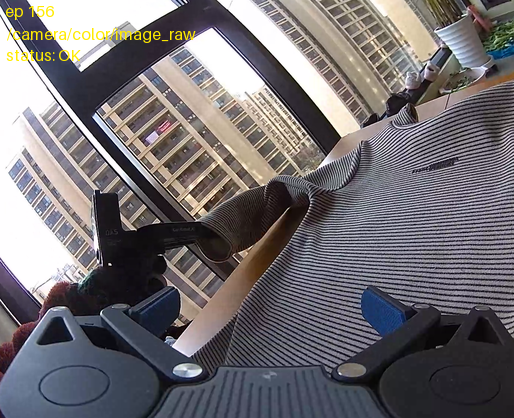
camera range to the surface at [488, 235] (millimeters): 131
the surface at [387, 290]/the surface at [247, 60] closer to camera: surface at [387, 290]
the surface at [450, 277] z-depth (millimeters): 136
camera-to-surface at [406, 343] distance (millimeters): 61
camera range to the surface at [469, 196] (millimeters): 168
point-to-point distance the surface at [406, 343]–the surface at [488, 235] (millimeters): 128
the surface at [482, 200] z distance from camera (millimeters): 154
